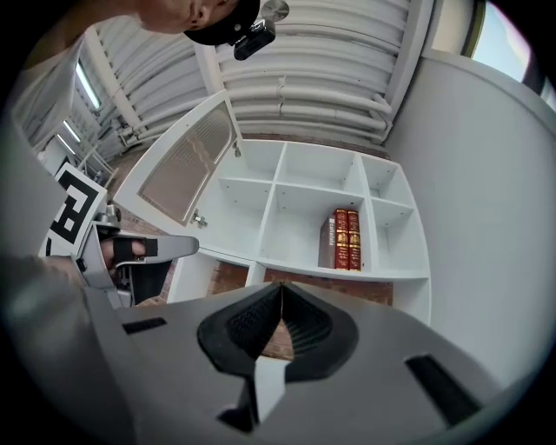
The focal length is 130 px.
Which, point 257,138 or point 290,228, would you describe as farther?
point 257,138

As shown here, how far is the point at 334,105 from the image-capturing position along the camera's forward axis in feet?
3.399

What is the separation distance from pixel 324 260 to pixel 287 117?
1.307 metres

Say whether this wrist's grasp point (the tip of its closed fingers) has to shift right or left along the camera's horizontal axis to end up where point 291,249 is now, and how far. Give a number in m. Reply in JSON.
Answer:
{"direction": "right", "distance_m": 0.066}

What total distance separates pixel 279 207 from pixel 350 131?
3.506 feet

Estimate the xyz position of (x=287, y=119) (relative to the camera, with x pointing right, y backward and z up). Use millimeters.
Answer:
(78, -1095, 991)

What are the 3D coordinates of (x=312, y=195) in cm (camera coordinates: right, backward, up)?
(14.1, -55.9, 11.3)

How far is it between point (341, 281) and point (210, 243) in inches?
27.49

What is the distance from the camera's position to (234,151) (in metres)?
0.657

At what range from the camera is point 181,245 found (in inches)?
5.28

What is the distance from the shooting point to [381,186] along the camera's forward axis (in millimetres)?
740

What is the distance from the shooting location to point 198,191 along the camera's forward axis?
464 millimetres

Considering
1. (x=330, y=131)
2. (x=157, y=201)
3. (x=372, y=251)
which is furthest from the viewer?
(x=330, y=131)

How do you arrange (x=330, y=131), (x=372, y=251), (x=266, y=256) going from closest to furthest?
(x=372, y=251) < (x=266, y=256) < (x=330, y=131)

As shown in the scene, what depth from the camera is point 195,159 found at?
416 mm

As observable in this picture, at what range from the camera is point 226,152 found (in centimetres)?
58.9

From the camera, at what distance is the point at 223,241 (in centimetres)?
68.1

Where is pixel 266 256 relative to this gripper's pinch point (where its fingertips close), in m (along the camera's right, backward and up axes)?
(-0.052, -0.448, -0.102)

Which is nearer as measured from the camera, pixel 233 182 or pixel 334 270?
pixel 334 270

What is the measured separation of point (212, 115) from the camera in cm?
42.4

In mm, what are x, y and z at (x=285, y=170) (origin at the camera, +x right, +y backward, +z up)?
(32, -747, 297)

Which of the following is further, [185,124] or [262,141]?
[262,141]

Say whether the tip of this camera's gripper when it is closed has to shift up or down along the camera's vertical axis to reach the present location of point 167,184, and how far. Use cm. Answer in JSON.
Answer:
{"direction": "up", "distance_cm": 16.5}

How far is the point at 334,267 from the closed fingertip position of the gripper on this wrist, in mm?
432

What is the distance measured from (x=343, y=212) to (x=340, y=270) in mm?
270

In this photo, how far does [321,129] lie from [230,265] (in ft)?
4.744

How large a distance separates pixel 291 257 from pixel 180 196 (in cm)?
54.6
